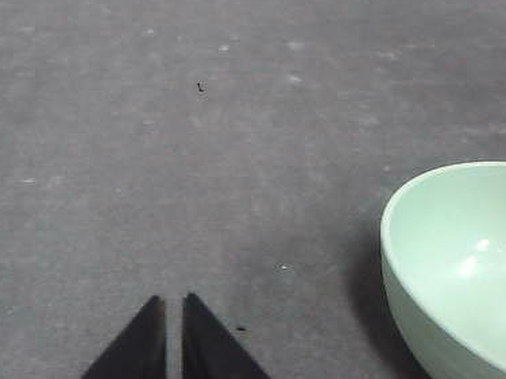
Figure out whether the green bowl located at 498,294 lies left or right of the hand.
Going by the photo, right.

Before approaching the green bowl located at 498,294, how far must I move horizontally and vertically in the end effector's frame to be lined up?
You'd move 149 mm right and 85 mm down.

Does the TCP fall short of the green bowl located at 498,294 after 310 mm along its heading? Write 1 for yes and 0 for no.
0

